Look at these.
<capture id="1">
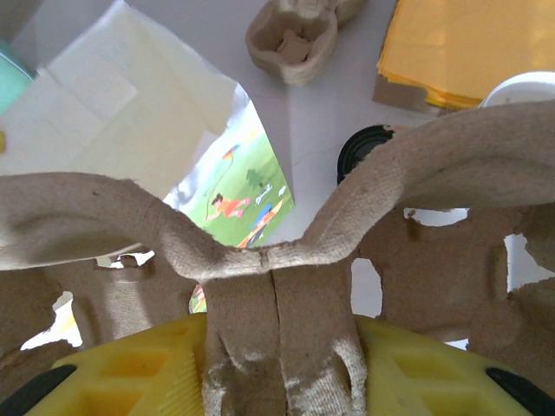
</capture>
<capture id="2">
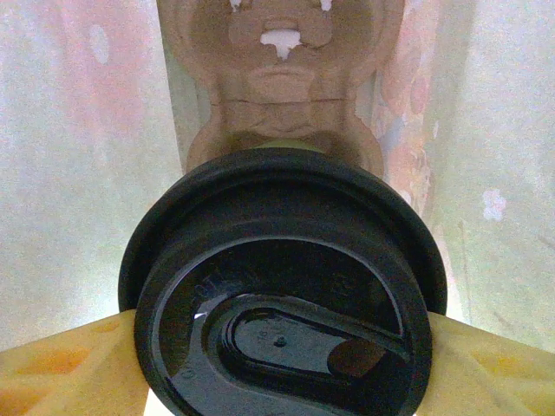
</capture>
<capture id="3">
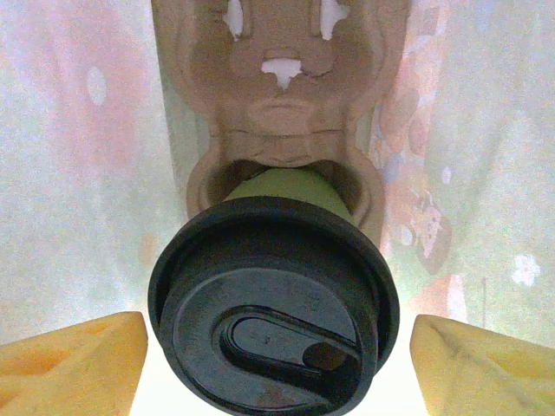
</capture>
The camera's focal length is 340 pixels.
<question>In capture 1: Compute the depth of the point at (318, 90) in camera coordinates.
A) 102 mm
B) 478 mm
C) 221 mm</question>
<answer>B)</answer>
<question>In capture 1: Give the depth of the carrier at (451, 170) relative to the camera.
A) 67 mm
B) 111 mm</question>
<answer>A)</answer>
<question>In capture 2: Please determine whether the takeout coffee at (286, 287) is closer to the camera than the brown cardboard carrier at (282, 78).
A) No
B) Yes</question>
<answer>B)</answer>
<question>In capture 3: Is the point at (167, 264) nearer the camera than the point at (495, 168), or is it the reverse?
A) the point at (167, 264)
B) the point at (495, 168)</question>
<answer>A)</answer>
